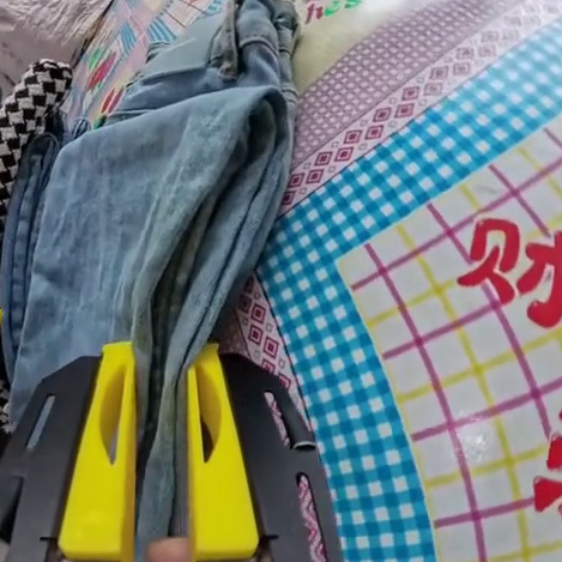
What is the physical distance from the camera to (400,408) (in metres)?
0.104

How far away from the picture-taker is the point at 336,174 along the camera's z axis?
148mm

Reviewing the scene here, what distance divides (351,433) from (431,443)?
0.027 metres

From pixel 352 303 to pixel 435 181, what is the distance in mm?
54

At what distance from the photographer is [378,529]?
0.299 feet

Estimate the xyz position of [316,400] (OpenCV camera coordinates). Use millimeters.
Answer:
(14, 42, 120)

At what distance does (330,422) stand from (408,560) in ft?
0.175

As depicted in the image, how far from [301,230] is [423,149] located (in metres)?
0.060

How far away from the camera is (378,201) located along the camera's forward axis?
13.2cm

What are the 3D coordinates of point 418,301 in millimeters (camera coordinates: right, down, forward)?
(46, 5, 113)

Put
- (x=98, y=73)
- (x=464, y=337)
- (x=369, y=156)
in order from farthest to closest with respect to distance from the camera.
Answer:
(x=98, y=73)
(x=369, y=156)
(x=464, y=337)

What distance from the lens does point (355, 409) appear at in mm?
112

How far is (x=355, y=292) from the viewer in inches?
4.97

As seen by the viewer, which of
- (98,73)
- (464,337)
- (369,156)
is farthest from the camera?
(98,73)

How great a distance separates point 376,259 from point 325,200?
0.036 meters

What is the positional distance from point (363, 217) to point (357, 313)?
3.7 cm

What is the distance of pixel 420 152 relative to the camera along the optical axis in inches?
5.03

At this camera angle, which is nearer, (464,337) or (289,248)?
(464,337)

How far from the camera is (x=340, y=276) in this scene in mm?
132

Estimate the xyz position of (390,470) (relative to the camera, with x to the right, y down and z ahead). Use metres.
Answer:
(0.038, 0.056, 0.098)

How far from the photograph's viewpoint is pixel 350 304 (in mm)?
126

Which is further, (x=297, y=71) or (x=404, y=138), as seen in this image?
(x=297, y=71)

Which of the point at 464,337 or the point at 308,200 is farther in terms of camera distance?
the point at 308,200
